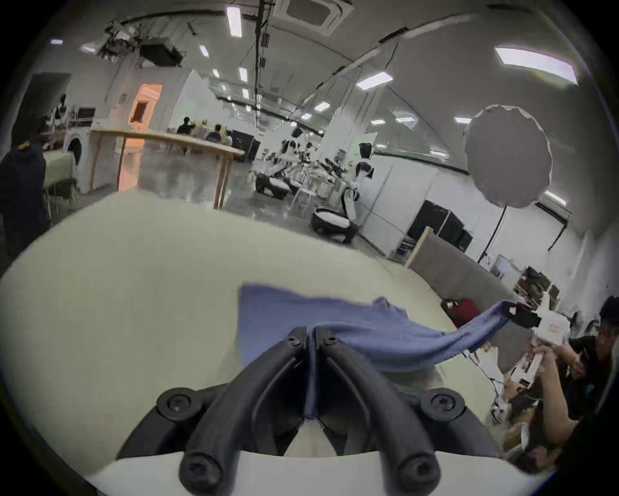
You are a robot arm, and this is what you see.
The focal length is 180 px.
Quick one: depth of pixel (374, 227) (feet)?
11.0 ft or so.

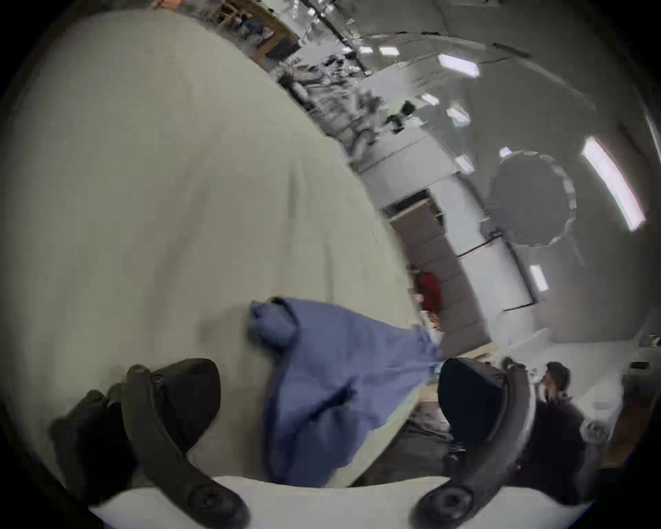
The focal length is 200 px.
Quick one: depth of pixel (441, 239) (feet)?
3.9 ft or so.

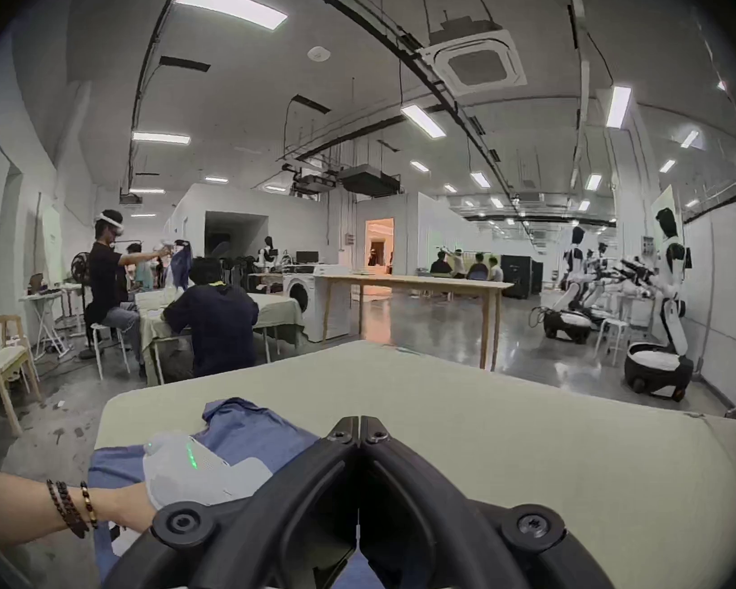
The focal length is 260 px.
Quick one: depth of pixel (379, 251) (feet)?
27.1 ft or so.

